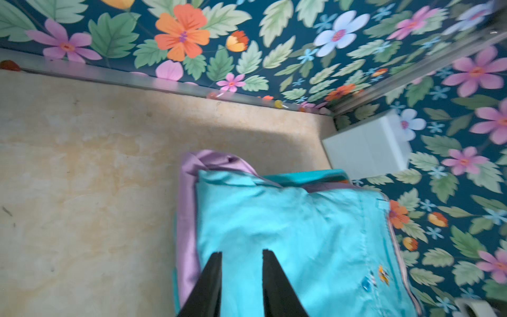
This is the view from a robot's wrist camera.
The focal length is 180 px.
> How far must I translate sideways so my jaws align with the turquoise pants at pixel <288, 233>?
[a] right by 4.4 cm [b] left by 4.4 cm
[a] right by 4.4 cm
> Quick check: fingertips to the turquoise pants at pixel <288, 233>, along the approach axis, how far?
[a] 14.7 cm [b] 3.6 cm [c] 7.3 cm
[c] 7.3 cm
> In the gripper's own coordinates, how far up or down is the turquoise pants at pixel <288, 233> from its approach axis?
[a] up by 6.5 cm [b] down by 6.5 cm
[b] down by 6.5 cm
